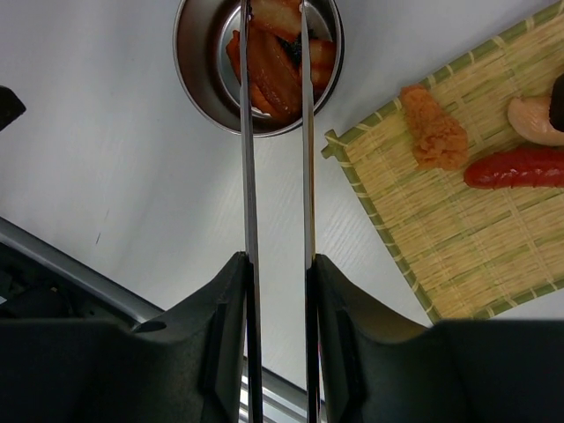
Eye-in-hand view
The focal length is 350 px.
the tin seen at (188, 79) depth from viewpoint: 25.6 centimeters
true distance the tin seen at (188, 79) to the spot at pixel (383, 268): 23.5 centimeters
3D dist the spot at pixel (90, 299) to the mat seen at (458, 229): 40.3 centimeters
